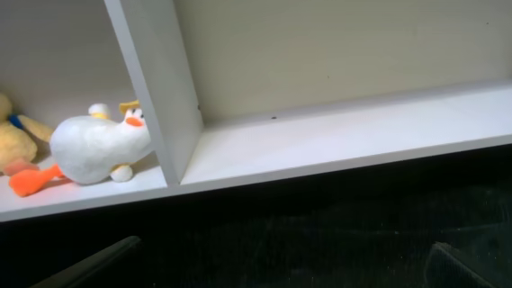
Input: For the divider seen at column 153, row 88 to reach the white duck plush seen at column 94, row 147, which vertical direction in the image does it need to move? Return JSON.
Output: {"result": "down"}
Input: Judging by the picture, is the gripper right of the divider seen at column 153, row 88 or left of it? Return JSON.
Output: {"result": "right"}
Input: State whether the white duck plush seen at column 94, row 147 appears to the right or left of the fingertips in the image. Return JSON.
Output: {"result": "left"}
